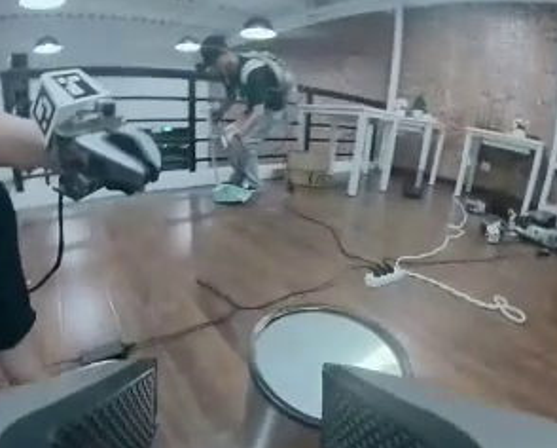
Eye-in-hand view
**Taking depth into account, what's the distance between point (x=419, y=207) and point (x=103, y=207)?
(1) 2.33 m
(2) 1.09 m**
1

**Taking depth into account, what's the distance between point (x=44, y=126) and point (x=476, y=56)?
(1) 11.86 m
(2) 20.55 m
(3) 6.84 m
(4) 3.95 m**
4

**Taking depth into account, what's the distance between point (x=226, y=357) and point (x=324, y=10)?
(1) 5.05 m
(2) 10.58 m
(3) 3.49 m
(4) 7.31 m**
1

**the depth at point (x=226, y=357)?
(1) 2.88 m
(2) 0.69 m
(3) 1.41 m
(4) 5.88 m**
2

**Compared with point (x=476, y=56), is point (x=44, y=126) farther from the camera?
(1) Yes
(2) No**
2

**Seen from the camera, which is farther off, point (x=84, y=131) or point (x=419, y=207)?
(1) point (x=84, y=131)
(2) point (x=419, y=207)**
2

